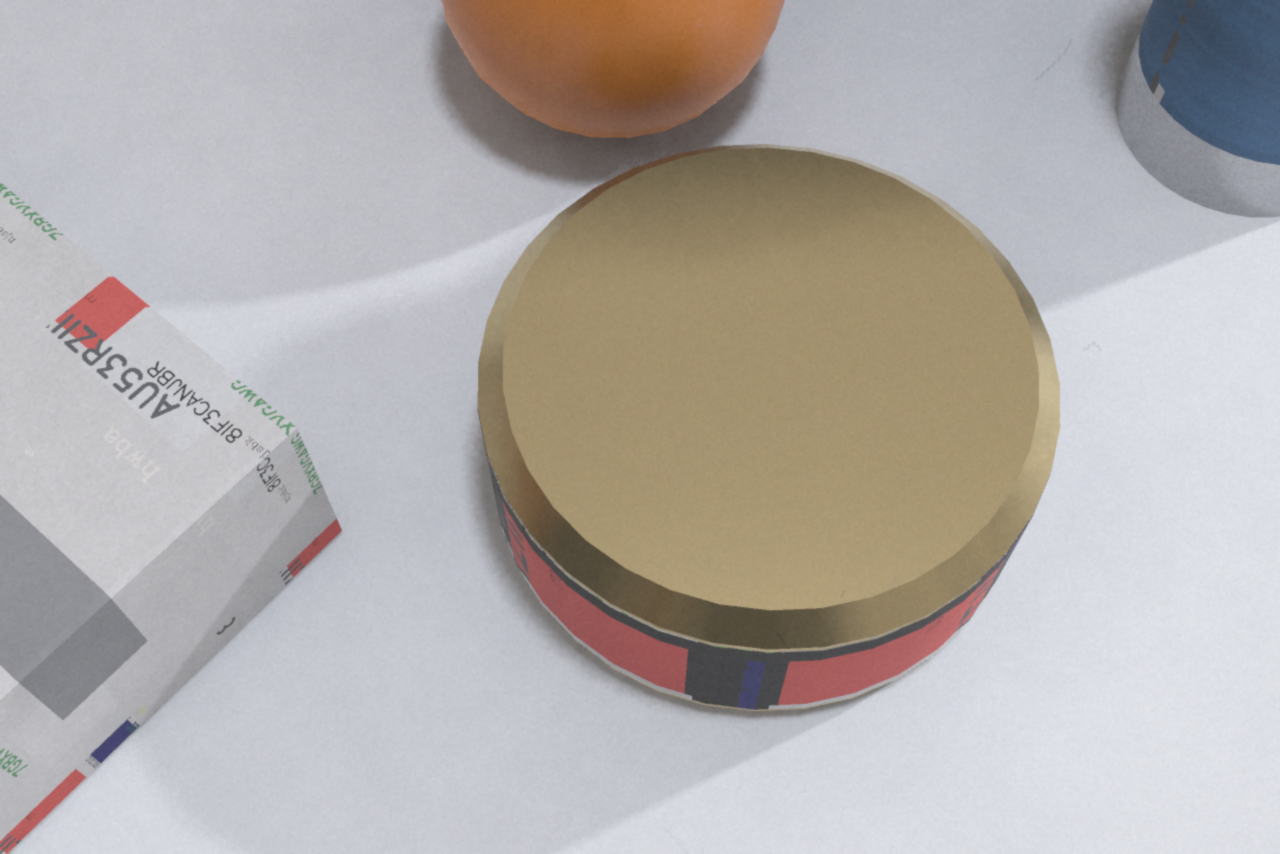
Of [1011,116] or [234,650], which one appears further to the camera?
[1011,116]

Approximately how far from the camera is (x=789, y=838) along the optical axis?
0.211 meters

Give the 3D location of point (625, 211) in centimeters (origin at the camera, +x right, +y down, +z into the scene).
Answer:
(-0.2, -3.3, 22.1)

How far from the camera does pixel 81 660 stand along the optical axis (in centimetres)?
19.4

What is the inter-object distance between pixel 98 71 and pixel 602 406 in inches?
5.54

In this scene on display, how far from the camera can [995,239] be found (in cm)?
26.2

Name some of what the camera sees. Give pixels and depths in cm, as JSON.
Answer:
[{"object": "can", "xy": [764, 423], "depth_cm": 20.4}]

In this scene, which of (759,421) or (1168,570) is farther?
(1168,570)

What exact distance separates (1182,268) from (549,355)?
12.2 centimetres

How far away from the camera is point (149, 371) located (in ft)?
0.677

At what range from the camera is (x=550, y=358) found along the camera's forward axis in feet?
0.686

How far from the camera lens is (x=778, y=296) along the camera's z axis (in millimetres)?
214

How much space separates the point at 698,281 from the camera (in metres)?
0.215

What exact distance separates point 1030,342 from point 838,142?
7.7cm

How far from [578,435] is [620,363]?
13 millimetres

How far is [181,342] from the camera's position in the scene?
20.9 cm

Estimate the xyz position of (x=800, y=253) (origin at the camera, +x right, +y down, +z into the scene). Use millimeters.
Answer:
(24, -26, 218)

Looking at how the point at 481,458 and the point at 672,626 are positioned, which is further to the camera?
the point at 481,458
